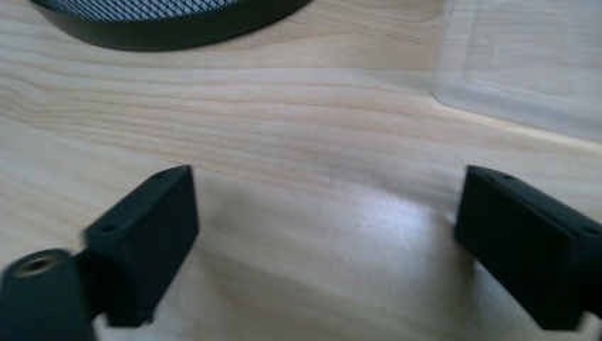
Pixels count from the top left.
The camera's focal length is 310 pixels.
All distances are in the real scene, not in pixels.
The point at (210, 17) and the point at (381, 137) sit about 9 centimetres from each other.
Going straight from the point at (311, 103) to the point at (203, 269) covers 7 centimetres.
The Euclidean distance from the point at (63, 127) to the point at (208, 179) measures 7 centimetres.
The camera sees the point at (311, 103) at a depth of 13 centimetres.
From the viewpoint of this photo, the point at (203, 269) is 10 centimetres away.
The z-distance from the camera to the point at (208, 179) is 11 centimetres.
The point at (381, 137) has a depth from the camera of 12 centimetres.
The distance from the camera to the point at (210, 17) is 13 centimetres.
